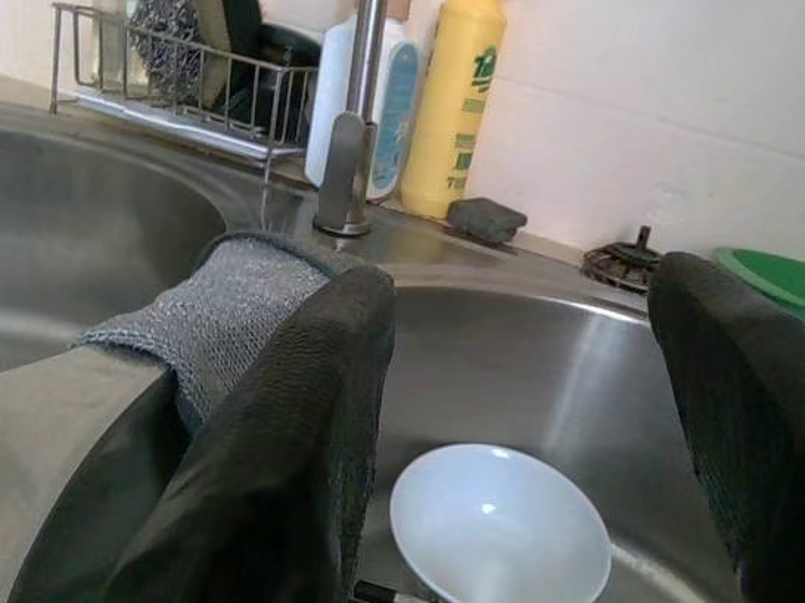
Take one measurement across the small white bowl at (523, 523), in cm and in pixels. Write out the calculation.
Physical size ~ 13.2 cm
Endpoints: (391, 523), (602, 523)
Size in pixels = 602 - 391 = 211 px
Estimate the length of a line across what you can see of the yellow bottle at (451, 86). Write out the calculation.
Physical size ~ 4.7 cm
Endpoints: (426, 80), (486, 95)
Size in pixels = sqrt((486 - 426)**2 + (95 - 80)**2) = 62 px
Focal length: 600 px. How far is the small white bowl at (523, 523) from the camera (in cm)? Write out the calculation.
Depth = focal length * physical size / size in pixels = 600 * 13.2 / 211 = 37.5 cm
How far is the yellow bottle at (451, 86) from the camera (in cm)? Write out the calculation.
Depth = focal length * physical size / size in pixels = 600 * 4.7 / 62 = 45.5 cm
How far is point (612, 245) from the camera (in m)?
0.461
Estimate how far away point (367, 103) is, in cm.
39.0
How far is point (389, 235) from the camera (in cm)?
42.4
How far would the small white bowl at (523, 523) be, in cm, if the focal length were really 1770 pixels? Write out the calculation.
Depth = focal length * physical size / size in pixels = 1770 * 13.2 / 211 = 110.7 cm
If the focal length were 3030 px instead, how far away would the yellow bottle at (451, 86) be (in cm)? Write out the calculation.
Depth = focal length * physical size / size in pixels = 3030 * 4.7 / 62 = 229.7 cm
